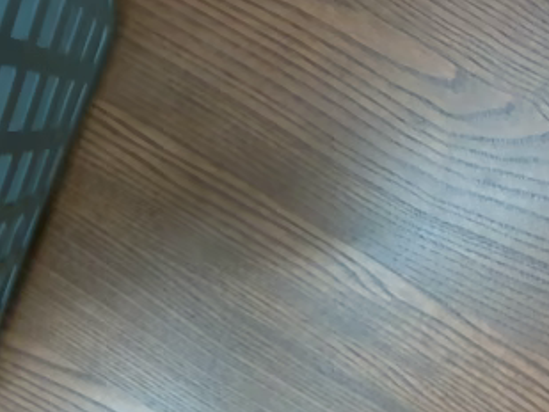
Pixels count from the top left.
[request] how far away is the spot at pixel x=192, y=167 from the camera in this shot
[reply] 14.1 inches.
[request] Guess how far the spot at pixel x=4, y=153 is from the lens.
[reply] 9.8 inches.
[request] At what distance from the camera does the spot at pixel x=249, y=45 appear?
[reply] 13.7 inches.
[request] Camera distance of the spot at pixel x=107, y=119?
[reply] 14.1 inches.
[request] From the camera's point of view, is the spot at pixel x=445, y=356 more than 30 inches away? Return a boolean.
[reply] False
